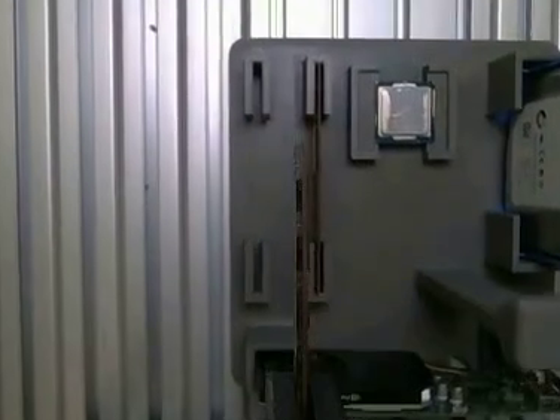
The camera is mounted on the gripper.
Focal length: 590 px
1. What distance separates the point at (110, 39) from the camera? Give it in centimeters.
The point at (110, 39) sits 36 cm from the camera.
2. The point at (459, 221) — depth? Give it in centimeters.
The range from the camera to the point at (459, 221) is 37 cm.
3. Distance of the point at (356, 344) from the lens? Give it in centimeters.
Relative to the camera, the point at (356, 344) sits at a depth of 37 cm.
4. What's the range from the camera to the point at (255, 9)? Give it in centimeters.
The point at (255, 9) appears at a camera distance of 36 cm.
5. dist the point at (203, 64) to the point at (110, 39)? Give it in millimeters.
A straight line from the point at (203, 64) to the point at (110, 39) would be 59 mm long.
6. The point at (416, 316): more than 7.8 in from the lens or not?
Yes.
